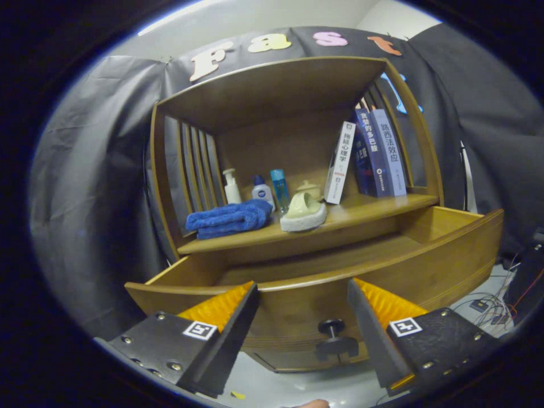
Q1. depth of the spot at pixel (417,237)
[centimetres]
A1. ~30.7 cm

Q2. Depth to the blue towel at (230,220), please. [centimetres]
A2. ~36.3 cm

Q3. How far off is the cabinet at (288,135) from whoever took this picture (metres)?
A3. ~0.619 m

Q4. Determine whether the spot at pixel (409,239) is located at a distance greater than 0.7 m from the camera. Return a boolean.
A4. false

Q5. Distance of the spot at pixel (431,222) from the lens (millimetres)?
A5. ~254 mm

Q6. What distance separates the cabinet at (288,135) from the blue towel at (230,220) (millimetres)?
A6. ~427 mm

